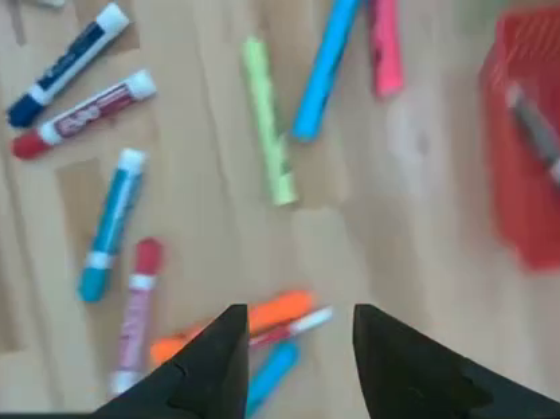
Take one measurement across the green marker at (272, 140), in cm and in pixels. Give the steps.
Physical size ≈ 12.0 cm
Endpoints: (251, 37), (285, 204)
Size in pixels = √((285 - 251)² + (204 - 37)²) = 170 px
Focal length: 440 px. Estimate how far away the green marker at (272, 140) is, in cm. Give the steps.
Distance = focal length · physical size / size in pixels = 440 · 12.0 / 170 = 31.1 cm
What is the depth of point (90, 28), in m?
0.317
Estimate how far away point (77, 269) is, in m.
0.345
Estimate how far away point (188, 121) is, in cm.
32.9
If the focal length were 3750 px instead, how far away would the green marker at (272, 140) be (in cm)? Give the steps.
Distance = focal length · physical size / size in pixels = 3750 · 12.0 / 170 = 264.7 cm
